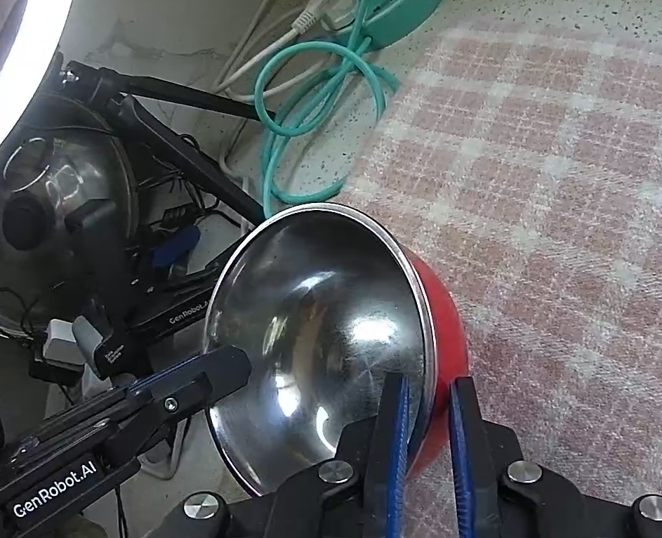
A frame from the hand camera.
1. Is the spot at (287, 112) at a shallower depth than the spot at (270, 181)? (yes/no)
No.
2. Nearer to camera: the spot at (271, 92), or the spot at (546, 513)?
spot at (546, 513)
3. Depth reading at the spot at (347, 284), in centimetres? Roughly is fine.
17
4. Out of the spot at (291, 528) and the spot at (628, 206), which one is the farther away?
spot at (628, 206)
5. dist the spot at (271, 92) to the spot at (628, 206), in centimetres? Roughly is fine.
30
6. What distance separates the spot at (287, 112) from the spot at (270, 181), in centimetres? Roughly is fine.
9
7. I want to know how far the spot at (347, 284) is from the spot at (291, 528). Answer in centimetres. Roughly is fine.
12
